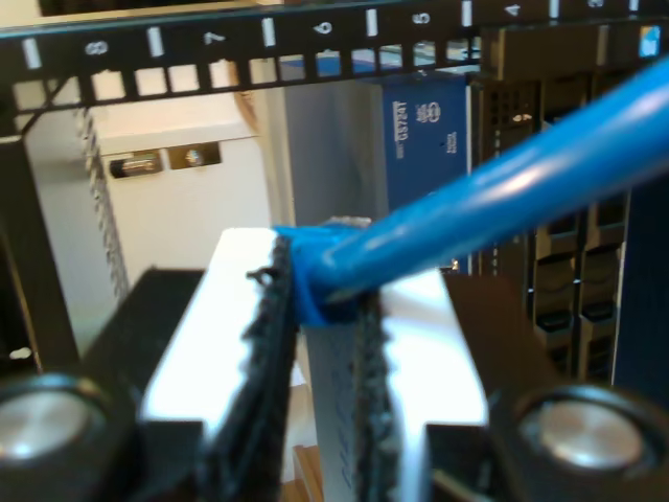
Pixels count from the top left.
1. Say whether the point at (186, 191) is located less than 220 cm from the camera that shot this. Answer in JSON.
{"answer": false}
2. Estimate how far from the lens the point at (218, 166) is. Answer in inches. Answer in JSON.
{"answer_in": 116.5}
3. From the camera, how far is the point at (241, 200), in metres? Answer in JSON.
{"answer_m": 2.999}
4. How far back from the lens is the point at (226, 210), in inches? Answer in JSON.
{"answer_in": 118.2}
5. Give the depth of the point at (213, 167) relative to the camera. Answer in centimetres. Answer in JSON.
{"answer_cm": 295.6}
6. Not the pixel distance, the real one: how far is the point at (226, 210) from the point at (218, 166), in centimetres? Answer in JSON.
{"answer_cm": 20.7}
